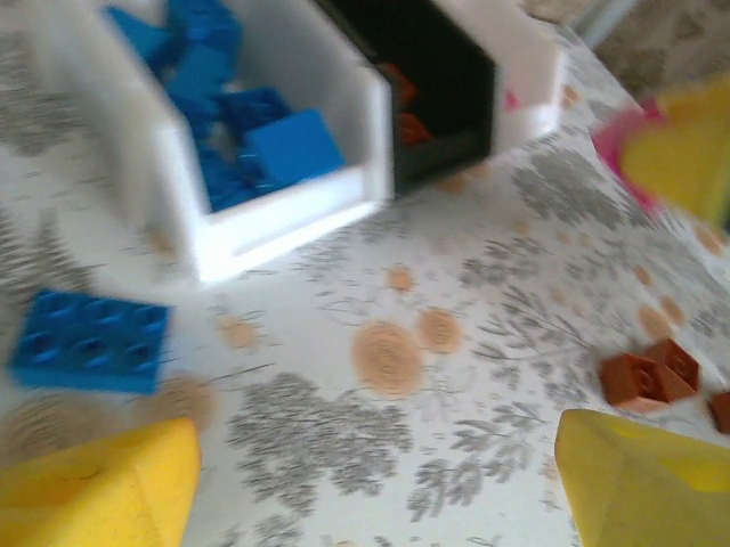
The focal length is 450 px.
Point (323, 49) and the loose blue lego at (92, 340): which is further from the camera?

I'd go with point (323, 49).

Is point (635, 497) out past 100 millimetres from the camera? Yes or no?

No

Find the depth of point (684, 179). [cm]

Point (684, 179) sits about 14.8 centimetres away.

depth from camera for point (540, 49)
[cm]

I'd estimate 38.6 centimetres.

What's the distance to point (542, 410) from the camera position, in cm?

It's roughly 26.4 centimetres from the lens.

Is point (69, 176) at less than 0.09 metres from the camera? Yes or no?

No

